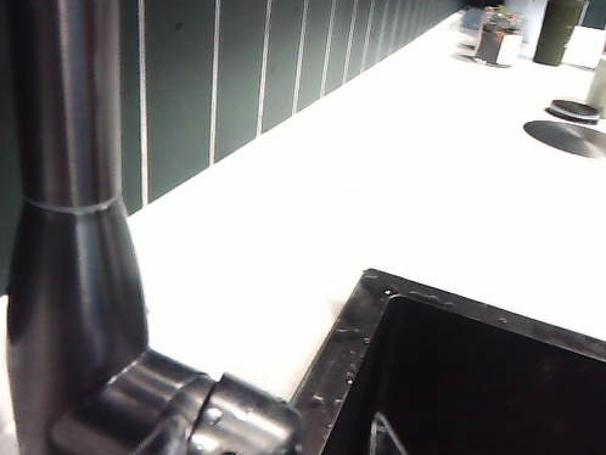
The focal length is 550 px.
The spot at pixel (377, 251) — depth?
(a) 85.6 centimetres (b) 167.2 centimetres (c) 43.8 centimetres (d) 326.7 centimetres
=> (c) 43.8 centimetres
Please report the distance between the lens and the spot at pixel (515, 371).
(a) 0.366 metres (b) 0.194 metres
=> (a) 0.366 metres
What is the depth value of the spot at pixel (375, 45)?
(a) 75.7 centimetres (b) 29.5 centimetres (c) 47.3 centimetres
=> (a) 75.7 centimetres
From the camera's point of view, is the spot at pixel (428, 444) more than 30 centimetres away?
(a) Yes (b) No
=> (a) Yes
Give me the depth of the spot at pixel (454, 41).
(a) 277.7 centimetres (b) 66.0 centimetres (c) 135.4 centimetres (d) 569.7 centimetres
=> (c) 135.4 centimetres
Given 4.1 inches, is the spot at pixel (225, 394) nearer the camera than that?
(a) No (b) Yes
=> (a) No
